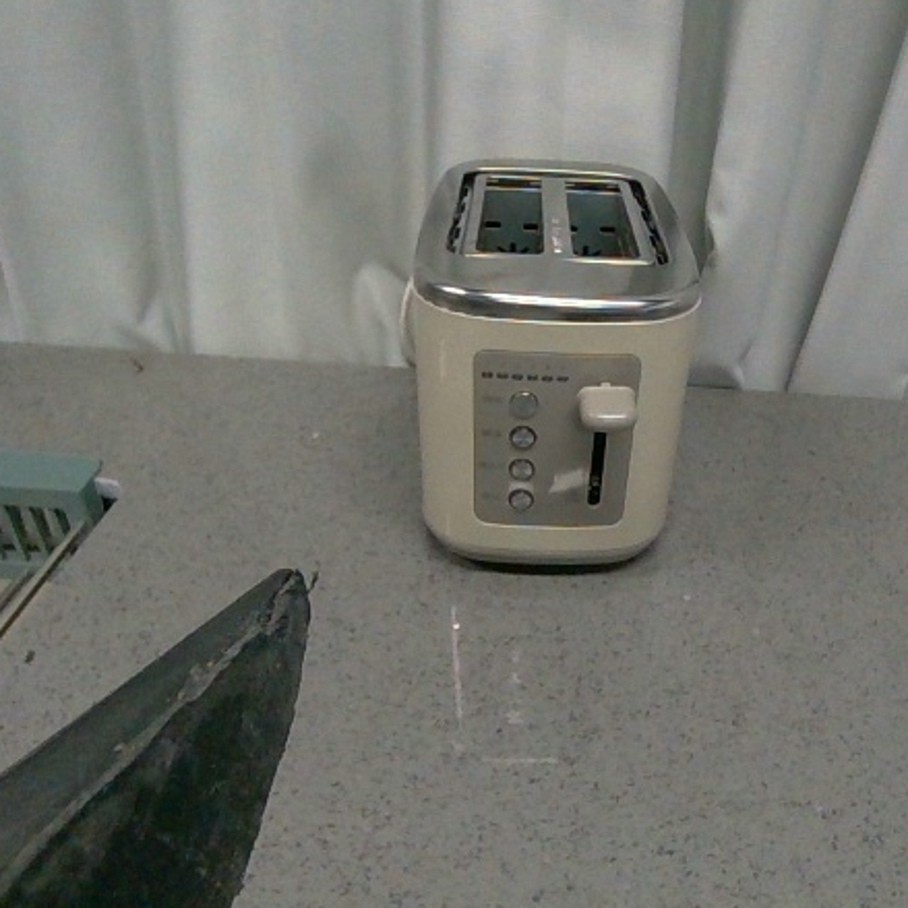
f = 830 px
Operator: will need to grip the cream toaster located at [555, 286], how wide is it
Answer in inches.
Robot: 5.6 in or so.
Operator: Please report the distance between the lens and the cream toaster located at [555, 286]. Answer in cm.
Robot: I'd estimate 40.5 cm.
